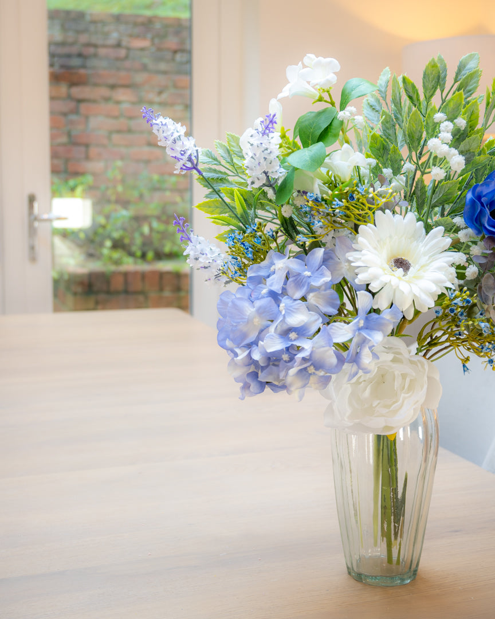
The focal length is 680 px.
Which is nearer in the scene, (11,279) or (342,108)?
(342,108)

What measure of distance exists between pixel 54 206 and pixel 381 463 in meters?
2.78

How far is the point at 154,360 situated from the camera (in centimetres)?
155

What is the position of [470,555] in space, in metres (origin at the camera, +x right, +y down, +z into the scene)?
(0.22, 0.24, 0.67)

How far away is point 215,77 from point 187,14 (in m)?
0.31

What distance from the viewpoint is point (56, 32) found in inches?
118

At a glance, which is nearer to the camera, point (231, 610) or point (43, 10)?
point (231, 610)

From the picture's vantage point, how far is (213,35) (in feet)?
10.4

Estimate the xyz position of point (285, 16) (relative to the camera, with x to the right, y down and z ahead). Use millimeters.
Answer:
(165, -1264, 2928)

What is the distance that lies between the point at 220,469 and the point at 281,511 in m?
0.15

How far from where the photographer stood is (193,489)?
833mm

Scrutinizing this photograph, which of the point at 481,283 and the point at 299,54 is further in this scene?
the point at 299,54

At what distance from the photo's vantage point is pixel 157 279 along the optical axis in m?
3.34

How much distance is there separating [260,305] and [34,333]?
152 centimetres

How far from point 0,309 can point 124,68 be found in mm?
1248

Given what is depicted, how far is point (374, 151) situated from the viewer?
0.54 meters

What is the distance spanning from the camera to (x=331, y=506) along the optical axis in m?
0.78

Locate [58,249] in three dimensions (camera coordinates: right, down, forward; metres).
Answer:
(-0.88, -0.28, 3.14)

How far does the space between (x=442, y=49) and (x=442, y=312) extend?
2426 mm

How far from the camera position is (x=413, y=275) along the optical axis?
0.48m

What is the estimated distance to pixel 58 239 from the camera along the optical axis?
10.3 ft
